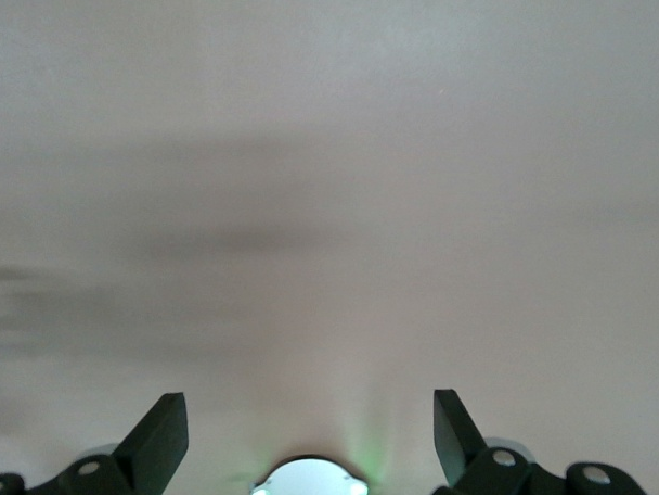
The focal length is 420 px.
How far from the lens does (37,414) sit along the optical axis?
0.63 meters

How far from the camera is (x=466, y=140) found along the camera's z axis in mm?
495

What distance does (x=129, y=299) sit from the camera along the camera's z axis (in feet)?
1.84

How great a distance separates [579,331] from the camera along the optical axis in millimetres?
600

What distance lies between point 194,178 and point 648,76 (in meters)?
0.55

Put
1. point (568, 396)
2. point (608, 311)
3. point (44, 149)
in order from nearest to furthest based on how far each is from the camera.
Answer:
1. point (44, 149)
2. point (608, 311)
3. point (568, 396)

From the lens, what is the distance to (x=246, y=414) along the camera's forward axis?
639mm

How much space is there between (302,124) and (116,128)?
8.39 inches

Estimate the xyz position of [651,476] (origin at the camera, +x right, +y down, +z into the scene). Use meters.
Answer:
(0.560, 0.396, 0.713)

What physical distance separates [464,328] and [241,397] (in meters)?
0.34

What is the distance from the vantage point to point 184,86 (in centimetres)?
46.6

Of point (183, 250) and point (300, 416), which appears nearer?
point (183, 250)

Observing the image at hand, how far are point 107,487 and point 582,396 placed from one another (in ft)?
2.39

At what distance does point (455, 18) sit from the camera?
446 mm

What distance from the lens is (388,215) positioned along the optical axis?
52.7 cm

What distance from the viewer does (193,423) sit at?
644mm

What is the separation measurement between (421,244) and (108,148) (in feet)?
1.30

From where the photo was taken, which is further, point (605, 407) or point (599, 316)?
point (605, 407)

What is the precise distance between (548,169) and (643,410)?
45.3 centimetres

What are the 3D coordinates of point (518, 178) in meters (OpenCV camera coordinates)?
(0.235, -0.086, 0.514)

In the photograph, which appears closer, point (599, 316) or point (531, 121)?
point (531, 121)

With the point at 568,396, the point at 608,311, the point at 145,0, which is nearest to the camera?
the point at 145,0

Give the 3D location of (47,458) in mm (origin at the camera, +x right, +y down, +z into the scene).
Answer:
(-442, 330, 663)
